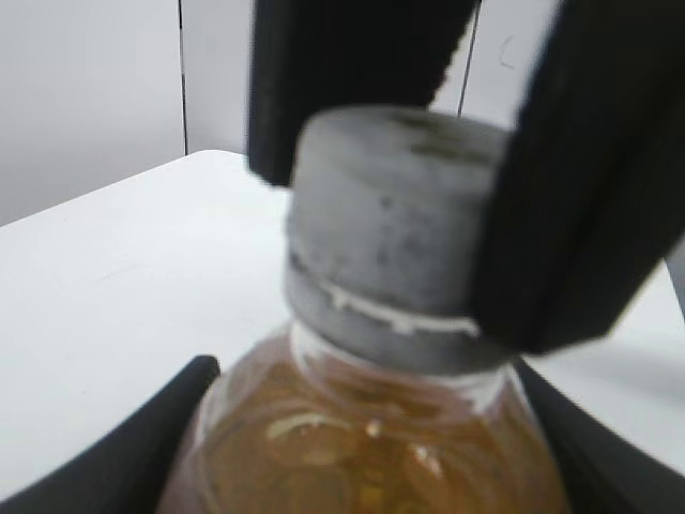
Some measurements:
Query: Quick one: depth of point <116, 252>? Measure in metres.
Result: 0.417 m
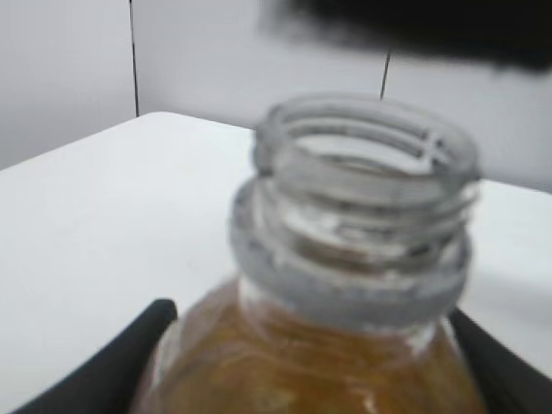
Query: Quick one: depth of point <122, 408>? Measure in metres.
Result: 0.086 m
